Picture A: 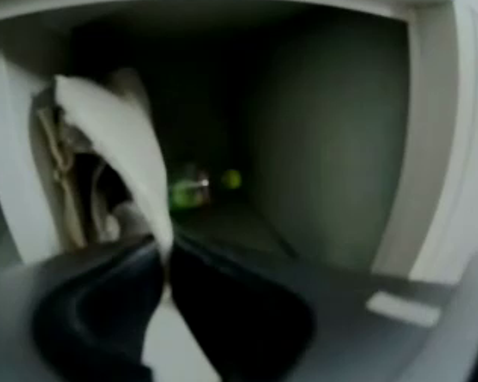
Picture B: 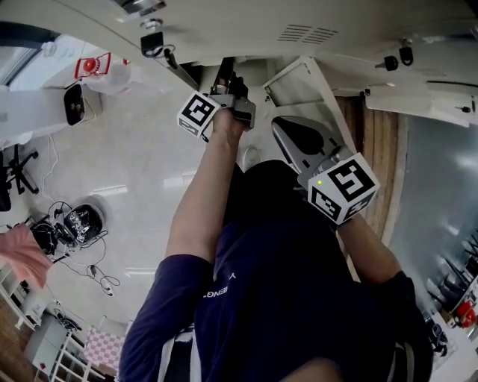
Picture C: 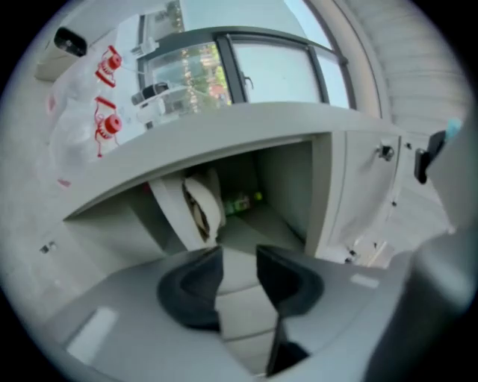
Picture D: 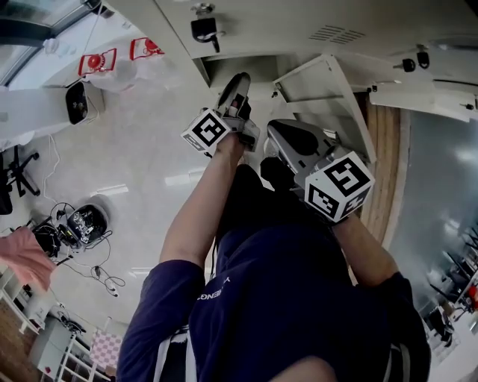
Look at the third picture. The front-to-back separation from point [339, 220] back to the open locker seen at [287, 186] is ten centimetres.
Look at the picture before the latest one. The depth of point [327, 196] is thirteen centimetres.
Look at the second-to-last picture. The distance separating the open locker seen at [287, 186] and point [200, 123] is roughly twenty-four centimetres.
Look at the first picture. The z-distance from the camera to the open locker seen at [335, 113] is twenty centimetres.
